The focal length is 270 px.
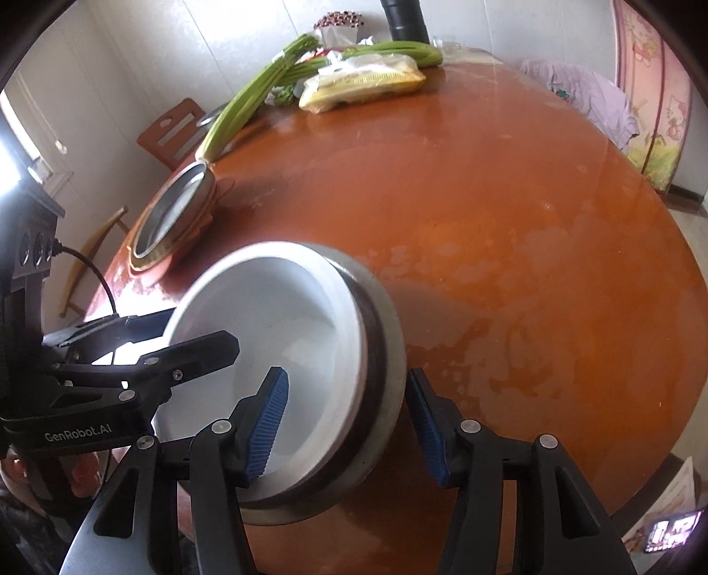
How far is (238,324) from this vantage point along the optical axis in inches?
5.68

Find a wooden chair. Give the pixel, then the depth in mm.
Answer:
(173,128), 896 mm

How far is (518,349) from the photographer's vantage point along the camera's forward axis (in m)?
0.127

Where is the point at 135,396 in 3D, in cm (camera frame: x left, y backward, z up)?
(7.7, -7.2, -3.4)

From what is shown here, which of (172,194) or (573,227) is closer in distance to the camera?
(573,227)

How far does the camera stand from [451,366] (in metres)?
0.135

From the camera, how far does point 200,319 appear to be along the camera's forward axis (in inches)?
5.17

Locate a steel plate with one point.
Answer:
[173,212]

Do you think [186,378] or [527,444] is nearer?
[527,444]

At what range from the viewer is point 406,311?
159mm

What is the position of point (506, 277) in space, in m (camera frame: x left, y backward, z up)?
(-0.098, -0.150, 0.016)

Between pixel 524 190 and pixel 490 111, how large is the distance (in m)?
0.193

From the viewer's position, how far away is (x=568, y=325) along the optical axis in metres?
0.122

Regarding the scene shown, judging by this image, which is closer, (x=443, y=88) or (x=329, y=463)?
(x=329, y=463)

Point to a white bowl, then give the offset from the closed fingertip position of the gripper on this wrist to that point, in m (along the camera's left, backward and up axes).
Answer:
(265,309), offset (0.047, -0.016, 0.033)

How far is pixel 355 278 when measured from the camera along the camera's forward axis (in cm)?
11.5

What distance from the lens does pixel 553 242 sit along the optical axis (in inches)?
5.97

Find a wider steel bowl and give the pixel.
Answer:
(392, 349)

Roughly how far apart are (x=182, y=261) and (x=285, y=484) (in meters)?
0.274

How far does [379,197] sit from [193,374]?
192 millimetres
